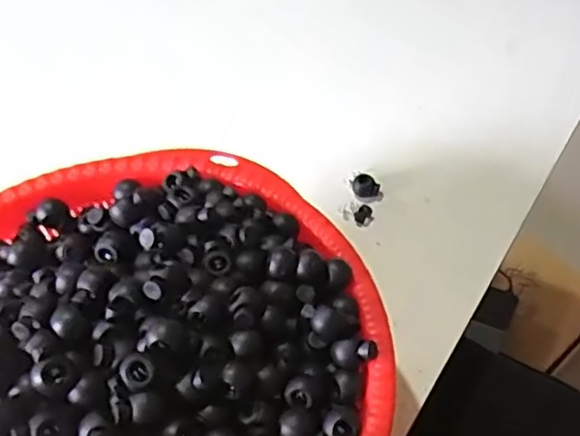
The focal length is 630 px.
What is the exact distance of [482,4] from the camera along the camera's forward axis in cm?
59.6

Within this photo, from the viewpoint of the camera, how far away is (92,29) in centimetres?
70.9

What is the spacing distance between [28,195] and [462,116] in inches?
20.00

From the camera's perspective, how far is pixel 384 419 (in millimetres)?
247

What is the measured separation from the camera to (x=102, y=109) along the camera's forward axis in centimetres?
75.6

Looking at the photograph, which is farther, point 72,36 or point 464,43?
point 72,36

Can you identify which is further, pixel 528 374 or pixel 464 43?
pixel 464 43

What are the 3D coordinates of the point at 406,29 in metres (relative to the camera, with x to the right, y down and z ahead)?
(0.119, -0.191, 0.652)

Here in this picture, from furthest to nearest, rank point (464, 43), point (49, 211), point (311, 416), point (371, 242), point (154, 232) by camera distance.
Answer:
point (464, 43), point (371, 242), point (49, 211), point (154, 232), point (311, 416)

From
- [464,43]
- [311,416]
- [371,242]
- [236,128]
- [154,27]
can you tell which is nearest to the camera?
[311,416]

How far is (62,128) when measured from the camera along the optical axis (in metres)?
0.751

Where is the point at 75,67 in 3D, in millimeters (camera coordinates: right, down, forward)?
(-226, -159, 726)

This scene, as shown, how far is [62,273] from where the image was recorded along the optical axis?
281mm

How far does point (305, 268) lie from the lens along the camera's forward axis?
0.915 ft

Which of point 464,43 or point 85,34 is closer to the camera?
point 464,43

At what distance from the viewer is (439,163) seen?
0.761m

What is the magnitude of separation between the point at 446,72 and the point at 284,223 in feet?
1.431

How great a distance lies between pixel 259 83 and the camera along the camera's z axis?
2.439ft

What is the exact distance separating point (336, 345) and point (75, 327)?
0.105 meters

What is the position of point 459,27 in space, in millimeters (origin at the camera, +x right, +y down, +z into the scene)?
(168, -189, 628)

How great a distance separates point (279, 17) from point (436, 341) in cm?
43.2

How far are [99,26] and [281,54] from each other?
0.622 feet

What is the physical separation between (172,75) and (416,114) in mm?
276
